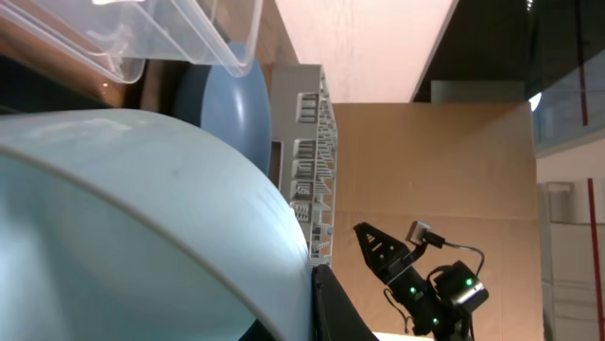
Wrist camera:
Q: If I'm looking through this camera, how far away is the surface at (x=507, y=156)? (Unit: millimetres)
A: Approximately 1040 millimetres
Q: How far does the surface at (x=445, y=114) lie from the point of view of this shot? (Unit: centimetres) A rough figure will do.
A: Approximately 110 centimetres
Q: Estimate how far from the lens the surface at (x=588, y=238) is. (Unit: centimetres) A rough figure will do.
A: Approximately 253 centimetres
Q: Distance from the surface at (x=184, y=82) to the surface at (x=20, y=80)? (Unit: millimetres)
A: Approximately 142 millimetres
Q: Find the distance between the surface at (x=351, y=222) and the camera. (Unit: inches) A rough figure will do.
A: Approximately 44 inches
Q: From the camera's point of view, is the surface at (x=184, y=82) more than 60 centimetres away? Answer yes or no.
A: No
